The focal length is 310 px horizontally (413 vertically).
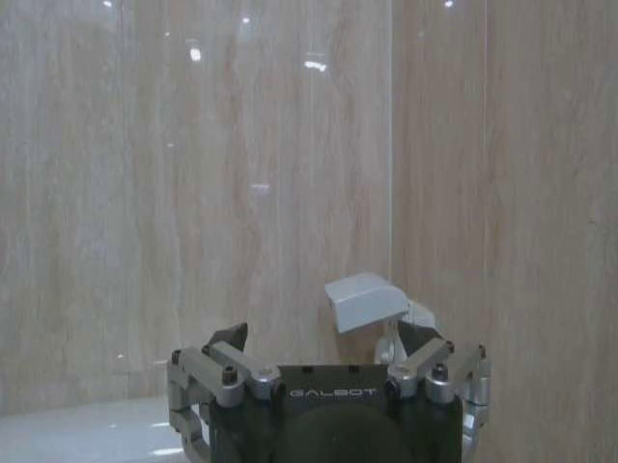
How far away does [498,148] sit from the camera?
325 mm

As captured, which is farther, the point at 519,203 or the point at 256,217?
the point at 256,217

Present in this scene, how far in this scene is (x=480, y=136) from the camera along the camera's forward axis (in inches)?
13.88

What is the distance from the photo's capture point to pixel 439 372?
5.14 inches

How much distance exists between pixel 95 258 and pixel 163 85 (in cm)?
23.5

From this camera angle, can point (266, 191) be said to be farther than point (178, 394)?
Yes

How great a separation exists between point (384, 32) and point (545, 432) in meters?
0.53

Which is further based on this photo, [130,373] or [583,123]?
[130,373]

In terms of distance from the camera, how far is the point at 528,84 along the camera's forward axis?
0.29 meters

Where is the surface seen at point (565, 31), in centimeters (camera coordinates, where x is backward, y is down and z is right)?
(-25.7, -12.7, 21.0)

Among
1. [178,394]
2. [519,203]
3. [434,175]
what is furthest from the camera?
[434,175]

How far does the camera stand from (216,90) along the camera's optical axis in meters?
0.53

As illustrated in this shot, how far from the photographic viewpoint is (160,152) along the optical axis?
50.8cm

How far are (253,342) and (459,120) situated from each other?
39.6cm

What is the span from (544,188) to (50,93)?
0.66 meters

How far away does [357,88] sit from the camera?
1.871ft

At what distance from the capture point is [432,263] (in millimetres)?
446

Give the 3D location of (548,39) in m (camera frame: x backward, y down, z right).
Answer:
(-0.272, -0.129, 0.208)

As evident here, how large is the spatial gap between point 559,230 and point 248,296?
0.42 metres

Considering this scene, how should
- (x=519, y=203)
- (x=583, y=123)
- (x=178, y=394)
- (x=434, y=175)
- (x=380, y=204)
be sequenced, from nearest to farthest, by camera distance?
(x=178, y=394)
(x=583, y=123)
(x=519, y=203)
(x=434, y=175)
(x=380, y=204)

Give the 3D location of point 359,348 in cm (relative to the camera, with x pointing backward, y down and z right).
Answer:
(-55.2, 14.8, 8.5)

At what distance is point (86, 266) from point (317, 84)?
438 mm

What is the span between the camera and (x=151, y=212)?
1.649 ft
